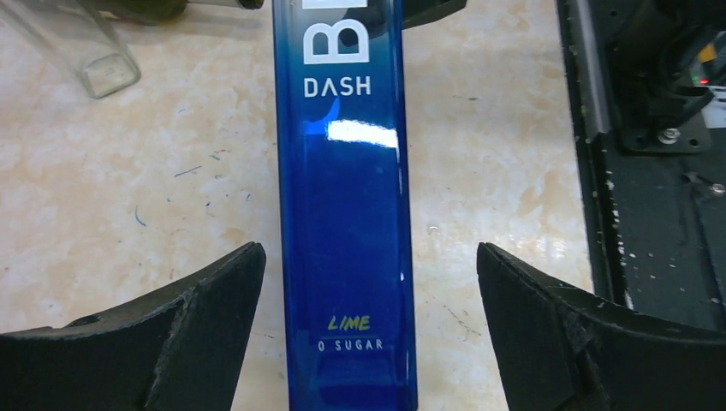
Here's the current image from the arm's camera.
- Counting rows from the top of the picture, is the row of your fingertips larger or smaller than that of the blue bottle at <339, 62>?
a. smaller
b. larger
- b
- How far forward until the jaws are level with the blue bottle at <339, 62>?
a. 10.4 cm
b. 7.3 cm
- b
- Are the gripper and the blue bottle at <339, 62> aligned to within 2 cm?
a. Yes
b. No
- b
